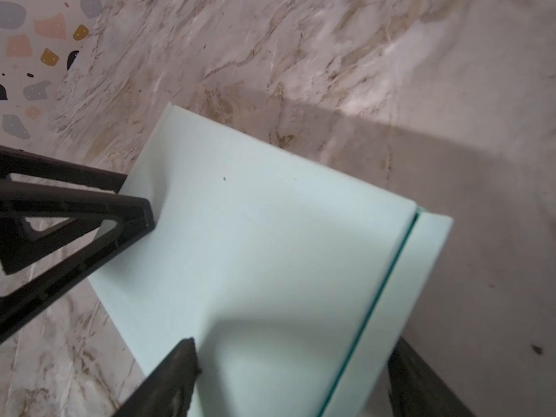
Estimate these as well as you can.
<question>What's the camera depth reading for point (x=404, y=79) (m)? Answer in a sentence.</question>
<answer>Its depth is about 0.132 meters.</answer>
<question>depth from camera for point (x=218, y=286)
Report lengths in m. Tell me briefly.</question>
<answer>Estimated at 0.105 meters.</answer>
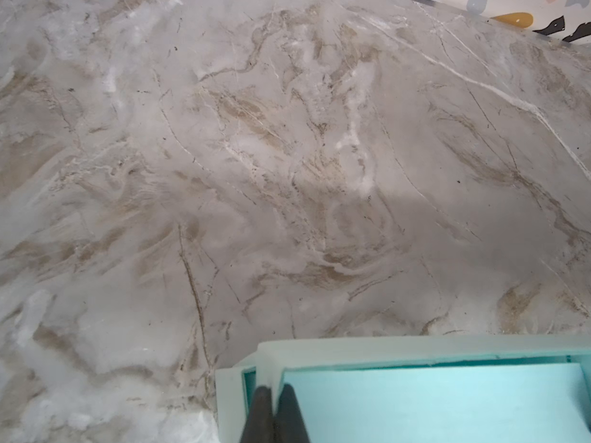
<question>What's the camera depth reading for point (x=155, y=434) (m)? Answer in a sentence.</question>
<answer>Its depth is about 0.178 meters.</answer>
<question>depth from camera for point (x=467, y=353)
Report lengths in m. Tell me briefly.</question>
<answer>Estimated at 0.129 meters.</answer>
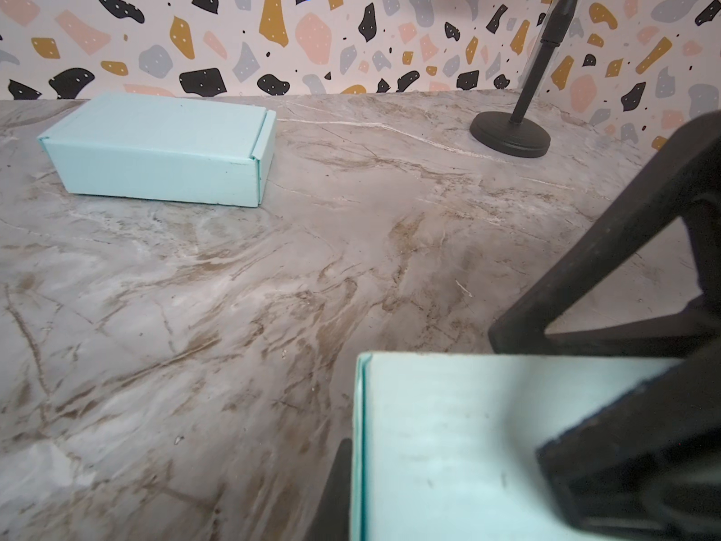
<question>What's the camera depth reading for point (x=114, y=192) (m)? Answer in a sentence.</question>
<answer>Its depth is about 0.255 meters.</answer>
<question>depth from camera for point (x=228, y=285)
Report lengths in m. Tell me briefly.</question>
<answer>Estimated at 0.214 meters.</answer>
